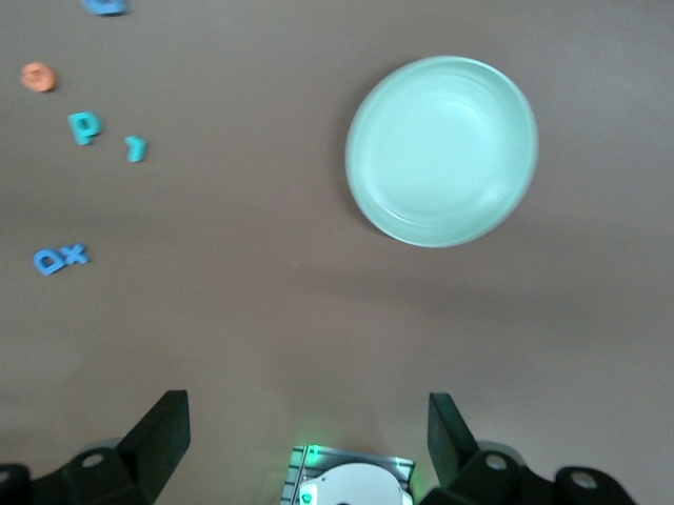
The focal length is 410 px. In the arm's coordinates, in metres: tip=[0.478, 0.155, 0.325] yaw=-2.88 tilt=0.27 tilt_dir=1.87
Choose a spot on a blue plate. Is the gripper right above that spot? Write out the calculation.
Blue plate: pixel (443, 139)
Where the gripper would land: (324, 199)
Offset right in the picture ≈ 0.131 m
Offset up in the picture ≈ 0.066 m
Picture right, in the arm's axes = (cos(yaw), sin(yaw)) = (cos(-2.88), sin(-2.88)) = (-0.966, -0.259)
Picture up, in the arm's axes = (-sin(yaw), cos(yaw)) = (0.259, -0.966)
Move = offset right × picture right + offset up × picture up = 0.131 × (-0.966, -0.259) + 0.066 × (0.259, -0.966) = (-0.109, -0.098) m
Goal = tip + move = (0.478, 0.155) + (-0.109, -0.098) = (0.369, 0.057) m
Length of the move = √((-0.109)² + (-0.098)²) = 0.147 m
Lined up (within 0.02 m)? 0.147 ≥ 0.02, so no
